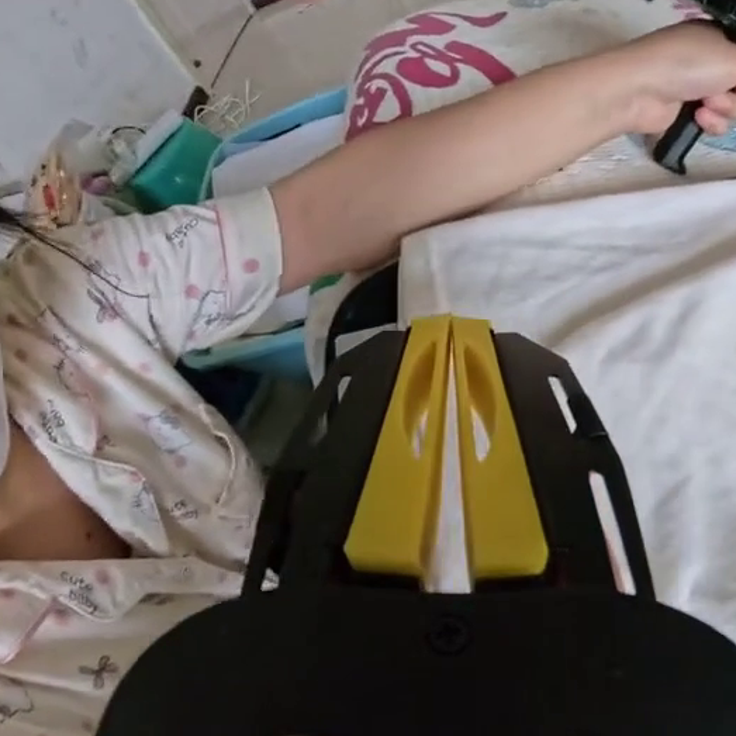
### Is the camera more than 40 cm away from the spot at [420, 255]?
no

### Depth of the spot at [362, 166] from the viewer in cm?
36.3 cm

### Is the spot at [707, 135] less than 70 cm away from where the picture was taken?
yes

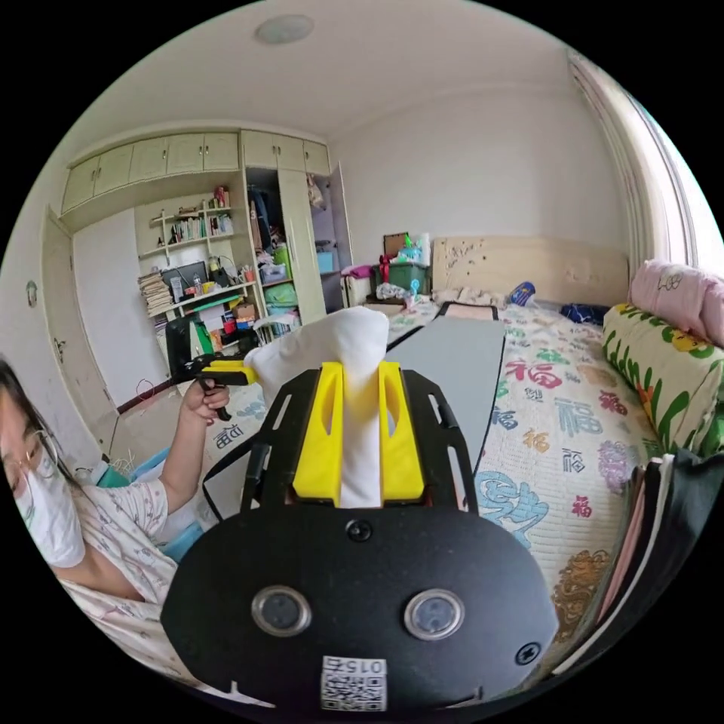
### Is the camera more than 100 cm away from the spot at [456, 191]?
yes

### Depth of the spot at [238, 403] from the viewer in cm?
128.3 cm

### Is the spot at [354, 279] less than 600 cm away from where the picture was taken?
yes

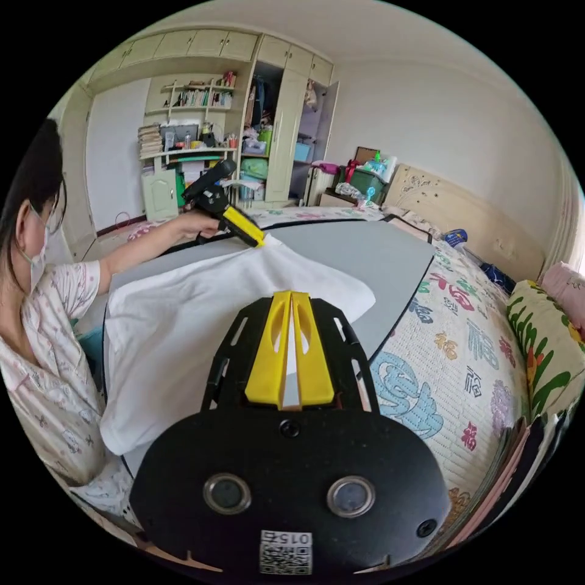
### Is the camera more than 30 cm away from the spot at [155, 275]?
yes

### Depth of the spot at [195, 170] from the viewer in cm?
326.2 cm

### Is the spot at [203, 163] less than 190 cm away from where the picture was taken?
no

